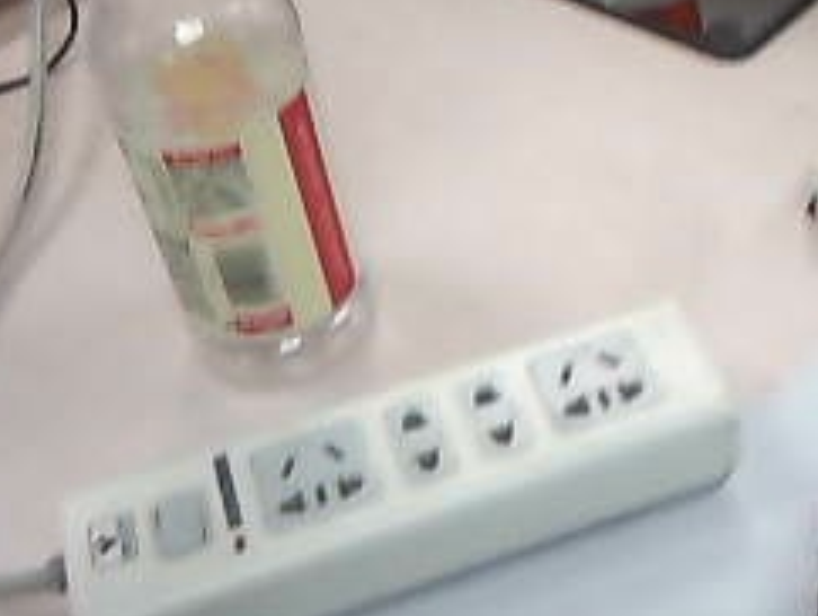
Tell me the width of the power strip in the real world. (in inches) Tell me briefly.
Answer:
About 2.3 inches, judging by the image.
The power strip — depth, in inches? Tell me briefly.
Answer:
17.1 inches.
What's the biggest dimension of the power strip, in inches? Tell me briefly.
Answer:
Looks like 7.6 inches.
